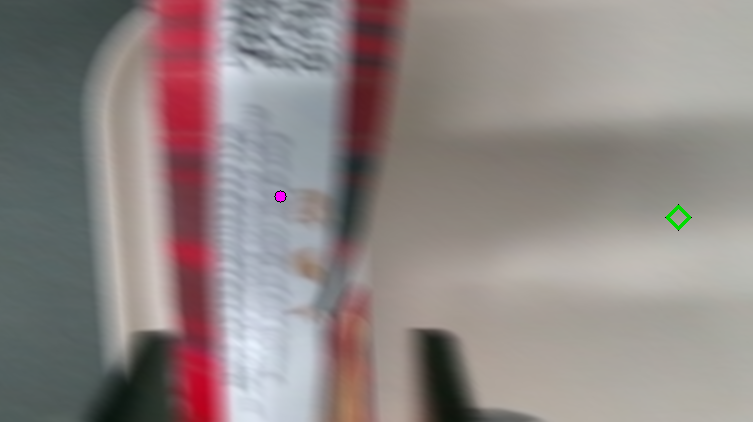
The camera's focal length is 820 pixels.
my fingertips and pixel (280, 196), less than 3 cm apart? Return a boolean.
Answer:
false
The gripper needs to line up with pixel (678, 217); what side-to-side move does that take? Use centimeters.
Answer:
11.1 cm to the right
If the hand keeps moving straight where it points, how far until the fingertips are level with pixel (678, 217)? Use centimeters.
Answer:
~8.0 cm
